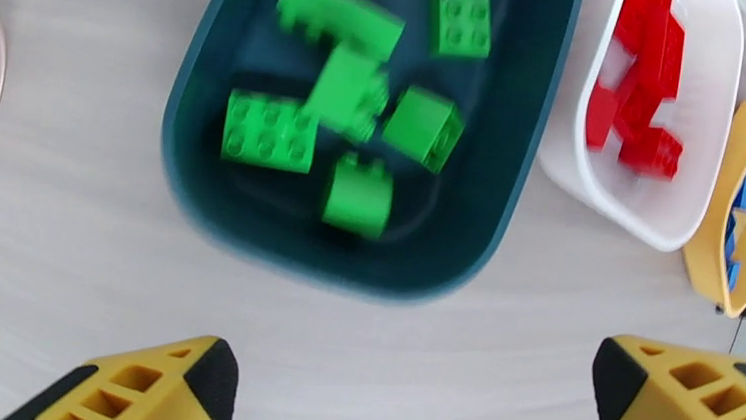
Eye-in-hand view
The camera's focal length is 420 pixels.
forward reach from fingertips to the yellow container @ x=715, y=266: 0.150 m
the dark teal container @ x=389, y=280 fingertip range: 0.106 m
the yellow container @ x=715, y=266 offset left or right of the jaws: 0.274 m right
